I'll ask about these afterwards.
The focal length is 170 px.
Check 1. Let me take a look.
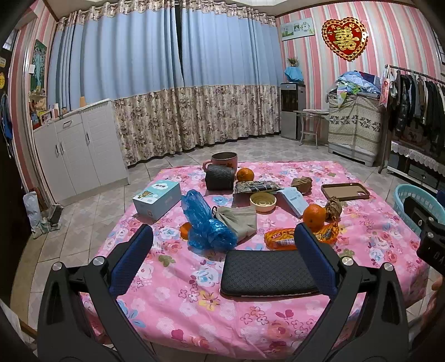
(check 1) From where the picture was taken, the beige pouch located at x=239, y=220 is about 12.6 inches away.
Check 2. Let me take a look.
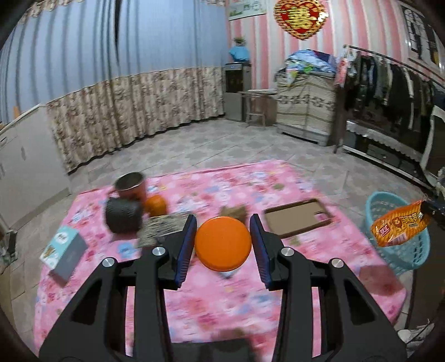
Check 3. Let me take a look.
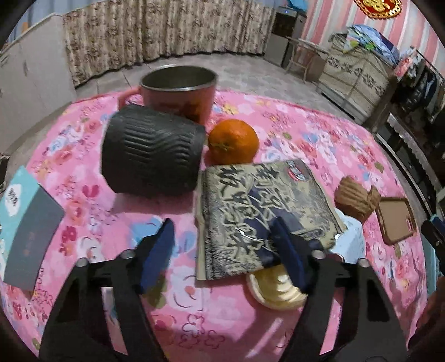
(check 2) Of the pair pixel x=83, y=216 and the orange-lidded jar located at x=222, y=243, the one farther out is pixel x=83, y=216.
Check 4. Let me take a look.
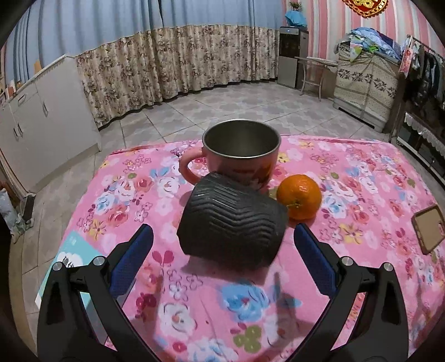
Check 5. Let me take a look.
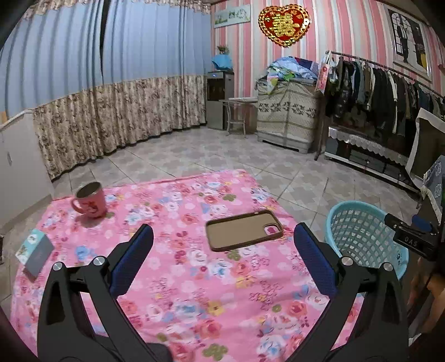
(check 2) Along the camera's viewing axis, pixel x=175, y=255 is 3.0 inches out.
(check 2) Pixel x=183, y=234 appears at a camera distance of 3.7 inches.
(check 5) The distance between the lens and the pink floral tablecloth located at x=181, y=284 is 8.9 inches.
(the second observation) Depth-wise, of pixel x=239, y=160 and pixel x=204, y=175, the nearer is pixel x=204, y=175.
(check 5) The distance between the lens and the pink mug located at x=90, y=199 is 12.0 inches.
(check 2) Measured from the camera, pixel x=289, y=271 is 2.4 inches away.
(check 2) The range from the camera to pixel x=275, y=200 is 15.0 inches.
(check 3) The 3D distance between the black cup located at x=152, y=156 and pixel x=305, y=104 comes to 66.9 inches.
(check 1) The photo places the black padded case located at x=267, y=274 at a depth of 7.9 inches.
